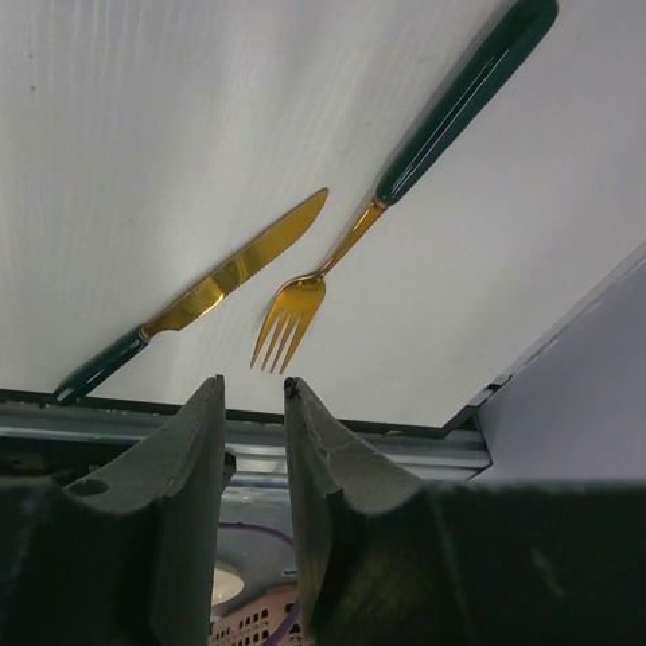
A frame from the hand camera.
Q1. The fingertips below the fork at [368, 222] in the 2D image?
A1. Yes

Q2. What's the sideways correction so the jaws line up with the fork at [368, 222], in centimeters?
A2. Right: 4.7 centimetres

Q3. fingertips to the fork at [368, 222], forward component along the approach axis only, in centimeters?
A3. 9.0 centimetres

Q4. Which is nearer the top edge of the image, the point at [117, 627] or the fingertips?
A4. The fingertips

